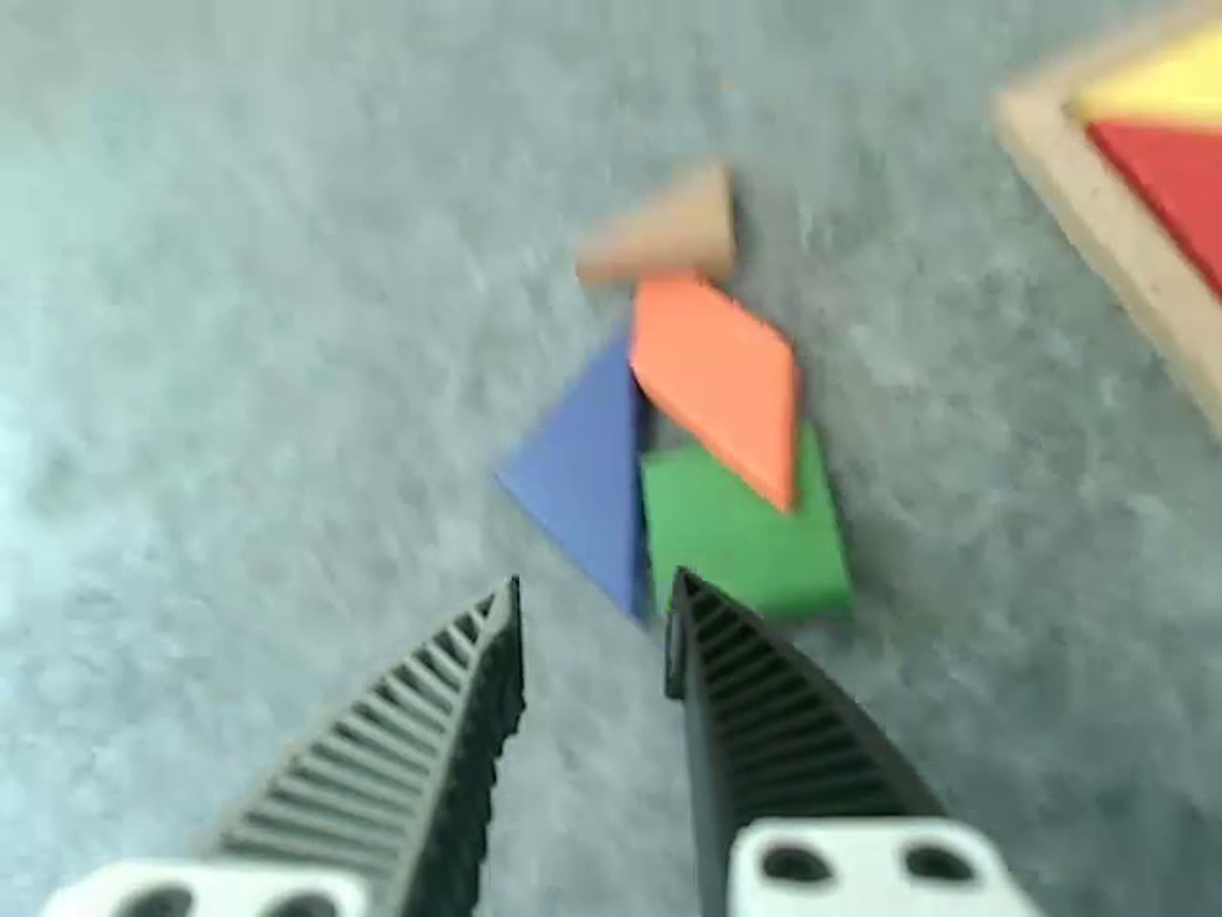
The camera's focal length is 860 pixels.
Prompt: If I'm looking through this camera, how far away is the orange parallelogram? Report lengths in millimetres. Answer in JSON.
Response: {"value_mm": 171}

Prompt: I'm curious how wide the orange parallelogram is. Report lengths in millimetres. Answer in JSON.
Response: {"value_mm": 27}

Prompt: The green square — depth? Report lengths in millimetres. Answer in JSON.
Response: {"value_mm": 160}

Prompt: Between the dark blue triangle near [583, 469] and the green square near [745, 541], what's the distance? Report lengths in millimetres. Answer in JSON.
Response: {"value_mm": 37}

